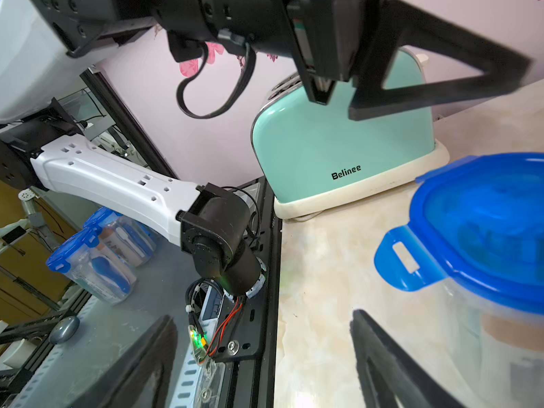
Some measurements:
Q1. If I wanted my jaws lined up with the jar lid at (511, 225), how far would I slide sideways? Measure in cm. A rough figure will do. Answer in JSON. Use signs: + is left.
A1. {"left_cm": -12}

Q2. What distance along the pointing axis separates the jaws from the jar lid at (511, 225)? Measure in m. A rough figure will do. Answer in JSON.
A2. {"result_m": 0.03}

